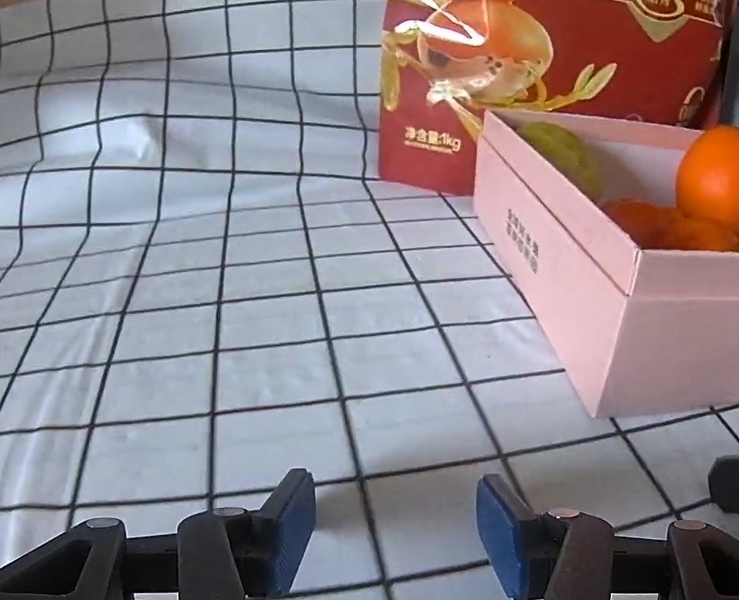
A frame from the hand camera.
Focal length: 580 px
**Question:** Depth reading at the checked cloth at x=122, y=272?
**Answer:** 29.9 cm

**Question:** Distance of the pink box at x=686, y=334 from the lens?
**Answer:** 18.0 cm

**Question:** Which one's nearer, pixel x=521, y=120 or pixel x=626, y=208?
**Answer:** pixel x=626, y=208

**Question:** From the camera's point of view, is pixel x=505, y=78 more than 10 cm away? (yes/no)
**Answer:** yes

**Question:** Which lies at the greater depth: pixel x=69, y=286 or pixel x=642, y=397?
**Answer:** pixel x=69, y=286

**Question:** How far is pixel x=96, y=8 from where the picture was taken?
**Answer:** 36.7 cm

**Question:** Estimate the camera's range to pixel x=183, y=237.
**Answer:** 33.7 cm

